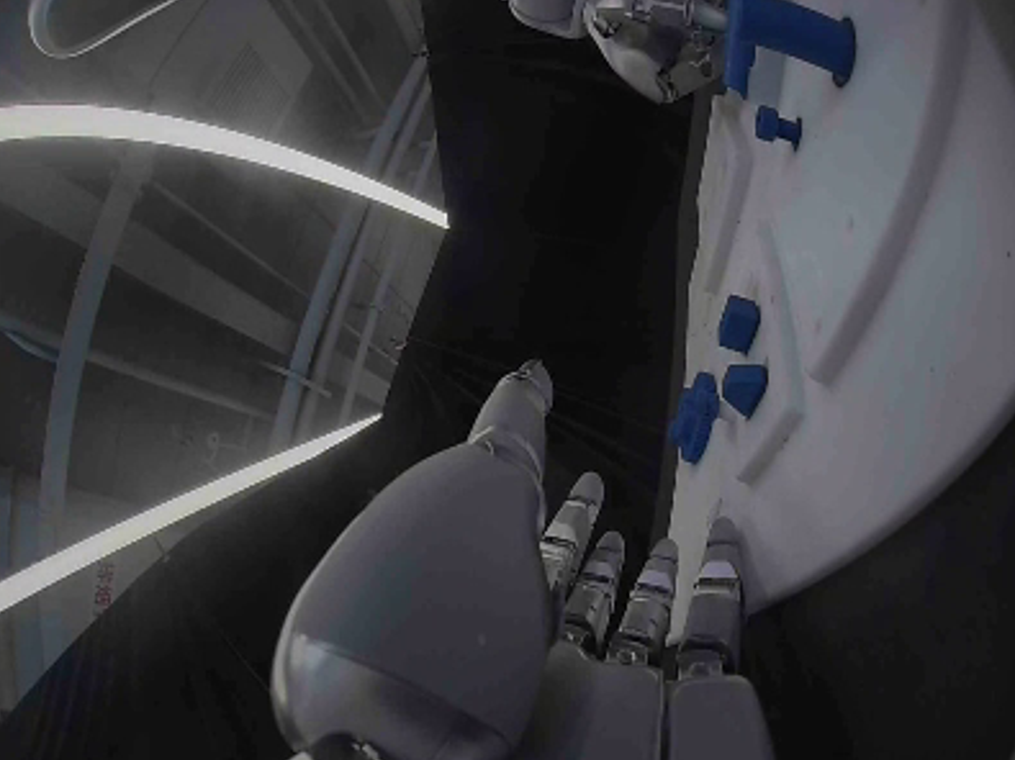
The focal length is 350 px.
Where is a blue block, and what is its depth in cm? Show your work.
Pixel: (743, 386)
Endpoints: (745, 365), (745, 417)
Apparent size = 417 - 365 = 52 px
Physical size ≈ 1.9 cm
Depth = focal length · physical size / apparent size = 350 · 1.9 / 52 = 12.8 cm
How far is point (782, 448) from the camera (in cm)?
10.4
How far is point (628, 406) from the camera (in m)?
1.103
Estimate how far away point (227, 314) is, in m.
1.791
